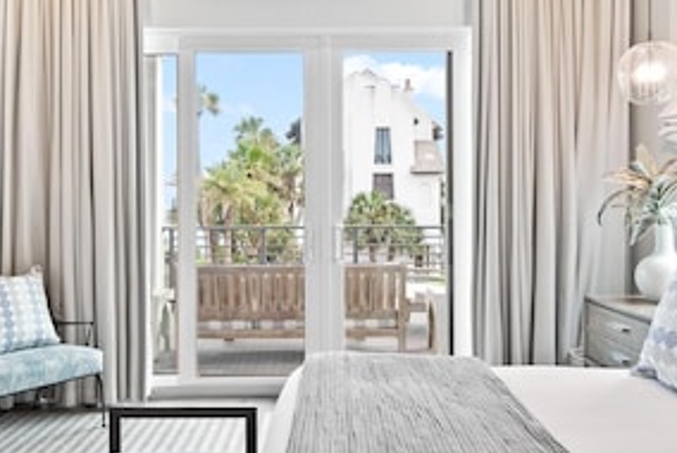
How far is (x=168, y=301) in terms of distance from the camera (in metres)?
4.46

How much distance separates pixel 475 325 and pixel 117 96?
2242mm

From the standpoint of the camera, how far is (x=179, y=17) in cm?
431

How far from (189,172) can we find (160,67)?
2.00 feet

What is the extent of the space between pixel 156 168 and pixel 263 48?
896 millimetres

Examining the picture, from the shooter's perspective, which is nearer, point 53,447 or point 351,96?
point 53,447

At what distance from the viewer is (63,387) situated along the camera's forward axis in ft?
13.7

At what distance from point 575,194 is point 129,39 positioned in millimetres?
2473

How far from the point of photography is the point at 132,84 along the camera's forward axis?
4.13 m

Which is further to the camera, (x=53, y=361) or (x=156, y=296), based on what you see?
(x=156, y=296)

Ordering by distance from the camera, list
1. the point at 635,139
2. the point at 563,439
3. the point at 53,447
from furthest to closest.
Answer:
1. the point at 635,139
2. the point at 53,447
3. the point at 563,439

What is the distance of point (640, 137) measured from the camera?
13.7 feet

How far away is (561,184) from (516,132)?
36 cm

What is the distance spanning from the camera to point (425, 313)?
450 cm

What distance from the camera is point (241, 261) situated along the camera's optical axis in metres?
4.44

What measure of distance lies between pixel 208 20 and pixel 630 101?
88.5 inches

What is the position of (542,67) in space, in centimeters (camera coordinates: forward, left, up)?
(414, -106, 83)

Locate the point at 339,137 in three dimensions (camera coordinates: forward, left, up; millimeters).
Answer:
(4422, -3, 502)

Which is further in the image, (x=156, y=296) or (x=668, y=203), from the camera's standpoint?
(x=156, y=296)

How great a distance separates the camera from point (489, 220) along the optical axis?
4148 mm

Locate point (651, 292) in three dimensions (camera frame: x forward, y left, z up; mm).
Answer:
(3536, -1373, -285)

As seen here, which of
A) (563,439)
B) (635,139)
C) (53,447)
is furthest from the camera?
(635,139)

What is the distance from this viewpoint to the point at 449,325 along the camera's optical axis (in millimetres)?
4518
